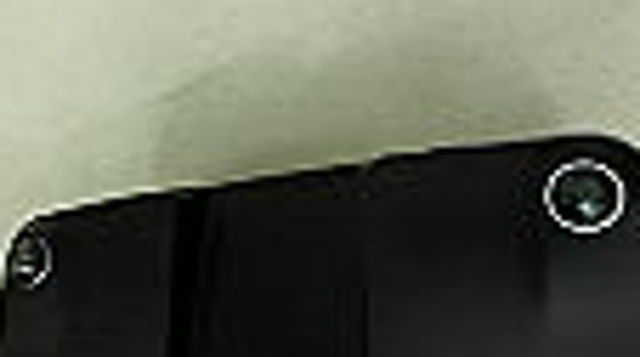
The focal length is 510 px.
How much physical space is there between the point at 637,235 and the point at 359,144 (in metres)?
0.449

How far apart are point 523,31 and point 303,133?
34.8 cm

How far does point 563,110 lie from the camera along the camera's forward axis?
65.6cm

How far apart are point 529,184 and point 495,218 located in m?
0.036

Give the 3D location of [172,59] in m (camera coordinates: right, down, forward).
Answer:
(-0.253, -0.205, 0.904)

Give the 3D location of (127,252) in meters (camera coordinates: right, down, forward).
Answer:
(-0.190, 0.073, 0.517)

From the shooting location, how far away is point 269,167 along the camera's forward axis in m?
0.802

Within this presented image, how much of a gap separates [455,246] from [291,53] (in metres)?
0.521

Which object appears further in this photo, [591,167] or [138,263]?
[138,263]

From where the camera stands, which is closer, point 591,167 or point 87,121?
point 591,167

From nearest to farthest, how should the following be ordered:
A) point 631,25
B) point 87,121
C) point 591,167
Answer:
point 591,167, point 631,25, point 87,121

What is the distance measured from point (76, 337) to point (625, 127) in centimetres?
67.1

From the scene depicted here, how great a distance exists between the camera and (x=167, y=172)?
34.21 inches

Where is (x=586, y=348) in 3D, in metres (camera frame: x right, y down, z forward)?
(0.187, 0.120, 0.345)

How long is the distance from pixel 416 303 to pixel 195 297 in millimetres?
228

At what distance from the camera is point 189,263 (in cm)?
50.9

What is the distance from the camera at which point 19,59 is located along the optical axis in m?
1.042

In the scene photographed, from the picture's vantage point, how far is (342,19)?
0.800 metres

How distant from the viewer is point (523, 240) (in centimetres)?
37.4

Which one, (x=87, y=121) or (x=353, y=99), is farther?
(x=87, y=121)

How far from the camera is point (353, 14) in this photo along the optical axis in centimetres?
79.5

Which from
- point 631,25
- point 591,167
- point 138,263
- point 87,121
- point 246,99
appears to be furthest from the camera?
point 87,121

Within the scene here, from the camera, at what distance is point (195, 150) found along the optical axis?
856mm
